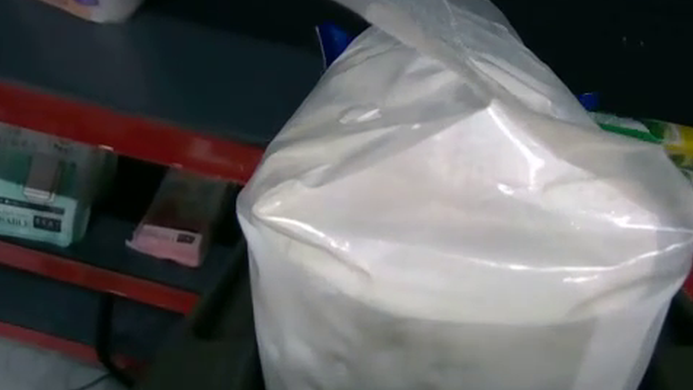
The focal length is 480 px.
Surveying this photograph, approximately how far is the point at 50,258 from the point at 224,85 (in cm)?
57.4

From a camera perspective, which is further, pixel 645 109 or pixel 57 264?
pixel 57 264

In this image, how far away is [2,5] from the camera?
558 millimetres

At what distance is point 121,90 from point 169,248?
1.268ft

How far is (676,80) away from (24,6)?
730mm

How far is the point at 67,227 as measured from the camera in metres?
0.83

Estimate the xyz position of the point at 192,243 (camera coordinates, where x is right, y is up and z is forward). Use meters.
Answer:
(-0.252, -0.082, 0.811)

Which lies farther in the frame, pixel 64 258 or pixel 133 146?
pixel 64 258

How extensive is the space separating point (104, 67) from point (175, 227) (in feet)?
1.21

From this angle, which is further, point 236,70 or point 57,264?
point 57,264

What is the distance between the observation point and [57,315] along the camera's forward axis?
1.27 meters

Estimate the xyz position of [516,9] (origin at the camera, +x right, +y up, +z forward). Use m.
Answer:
(0.205, 0.225, 0.578)

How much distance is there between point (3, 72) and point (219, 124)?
0.722ft

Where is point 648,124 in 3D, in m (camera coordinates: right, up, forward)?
(0.274, 0.065, 0.418)

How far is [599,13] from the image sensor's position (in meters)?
0.56

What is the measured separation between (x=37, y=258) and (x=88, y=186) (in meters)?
0.16

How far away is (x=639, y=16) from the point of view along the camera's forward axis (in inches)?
21.81

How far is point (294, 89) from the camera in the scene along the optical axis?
0.50 m

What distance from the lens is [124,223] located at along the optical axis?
876mm

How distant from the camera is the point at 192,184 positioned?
2.847 feet

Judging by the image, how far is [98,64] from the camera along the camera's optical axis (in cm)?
50.8
